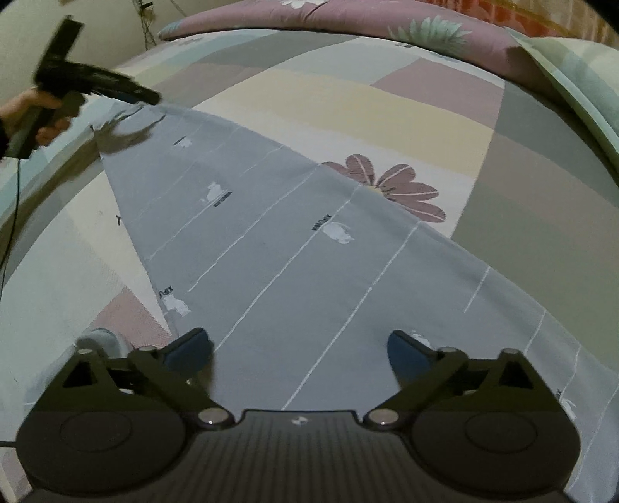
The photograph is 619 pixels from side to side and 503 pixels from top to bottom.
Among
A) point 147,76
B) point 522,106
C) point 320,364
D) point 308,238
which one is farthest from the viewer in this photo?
point 147,76

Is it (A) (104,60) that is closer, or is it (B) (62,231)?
(B) (62,231)

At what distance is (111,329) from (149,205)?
0.114 metres

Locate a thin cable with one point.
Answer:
[15,211]

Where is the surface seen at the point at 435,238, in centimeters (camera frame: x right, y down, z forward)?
(9.0, -1.9, 17.9)

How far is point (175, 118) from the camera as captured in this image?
1.020 ft

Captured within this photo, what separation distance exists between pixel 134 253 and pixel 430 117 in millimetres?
325

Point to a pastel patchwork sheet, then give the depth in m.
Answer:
(426, 116), 0.271 m

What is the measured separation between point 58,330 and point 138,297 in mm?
85

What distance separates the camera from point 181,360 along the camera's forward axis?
0.104 m

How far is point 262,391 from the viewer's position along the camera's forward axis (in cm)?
13.4

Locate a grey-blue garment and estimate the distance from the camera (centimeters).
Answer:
(290,240), 18.8 centimeters

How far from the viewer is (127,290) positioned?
0.176m

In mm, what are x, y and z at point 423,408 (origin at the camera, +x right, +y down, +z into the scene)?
(30, 35, 61)

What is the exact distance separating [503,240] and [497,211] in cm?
3.0

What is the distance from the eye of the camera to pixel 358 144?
0.799 ft

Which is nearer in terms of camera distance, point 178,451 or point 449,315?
point 178,451

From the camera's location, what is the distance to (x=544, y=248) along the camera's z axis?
0.165 meters

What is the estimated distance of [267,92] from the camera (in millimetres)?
325

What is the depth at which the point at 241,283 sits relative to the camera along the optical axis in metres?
0.173

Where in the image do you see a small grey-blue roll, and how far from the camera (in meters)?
(97, 337), 0.143 meters
